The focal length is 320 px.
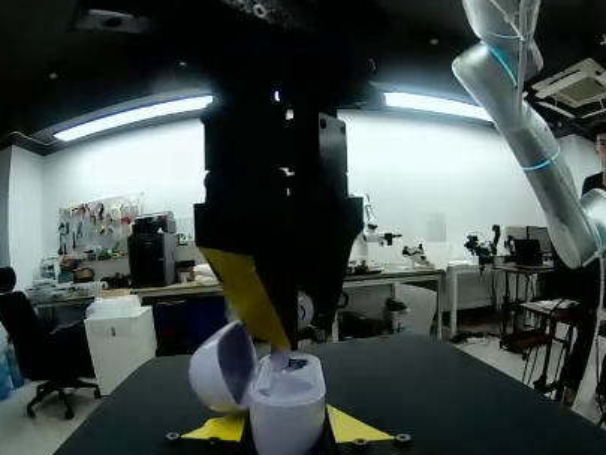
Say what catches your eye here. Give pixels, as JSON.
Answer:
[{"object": "lid", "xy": [223, 367]}]

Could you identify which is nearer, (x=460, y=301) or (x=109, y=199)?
(x=109, y=199)

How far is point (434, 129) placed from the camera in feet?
11.101

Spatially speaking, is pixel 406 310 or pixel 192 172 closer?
pixel 406 310

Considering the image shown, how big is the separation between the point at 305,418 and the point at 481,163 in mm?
4029

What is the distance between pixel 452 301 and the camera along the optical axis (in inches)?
107.58

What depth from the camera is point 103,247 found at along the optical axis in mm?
2917

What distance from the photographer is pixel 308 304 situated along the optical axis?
0.109 meters

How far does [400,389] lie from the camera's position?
42.7 cm

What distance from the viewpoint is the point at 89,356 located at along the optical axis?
1941 millimetres

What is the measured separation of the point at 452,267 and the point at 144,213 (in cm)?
307.1

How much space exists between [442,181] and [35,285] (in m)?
4.467

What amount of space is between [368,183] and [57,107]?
3508 millimetres

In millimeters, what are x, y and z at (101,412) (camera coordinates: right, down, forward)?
(-327, 278, 363)

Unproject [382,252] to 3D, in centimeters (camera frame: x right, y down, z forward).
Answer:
(72.0, 21.0, 281.1)

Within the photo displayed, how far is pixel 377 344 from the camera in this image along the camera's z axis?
0.658 metres

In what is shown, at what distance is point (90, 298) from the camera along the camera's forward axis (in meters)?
2.235

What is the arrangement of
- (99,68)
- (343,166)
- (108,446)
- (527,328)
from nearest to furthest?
(343,166), (108,446), (99,68), (527,328)
